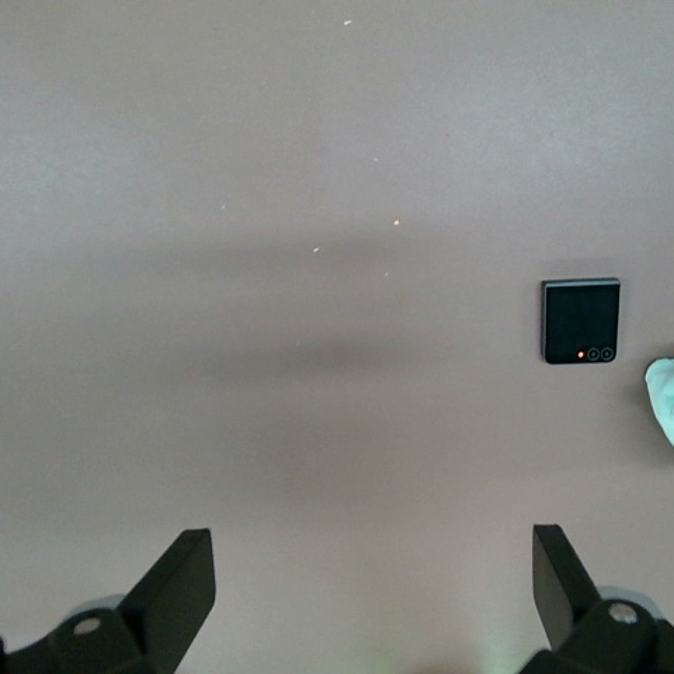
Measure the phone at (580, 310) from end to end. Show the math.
Real size ≈ 8.3 cm
Endpoints: (580, 280), (580, 362)
Size in the image = 362 - 280 = 82 px
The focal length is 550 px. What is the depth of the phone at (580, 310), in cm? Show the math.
Depth = focal length · real size / size in the image = 550 · 8.3 / 82 = 55.7 cm
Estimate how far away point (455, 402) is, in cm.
56.9
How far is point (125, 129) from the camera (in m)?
0.509
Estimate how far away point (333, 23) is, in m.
0.476
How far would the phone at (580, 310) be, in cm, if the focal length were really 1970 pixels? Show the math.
Depth = focal length · real size / size in the image = 1970 · 8.3 / 82 = 199.4 cm
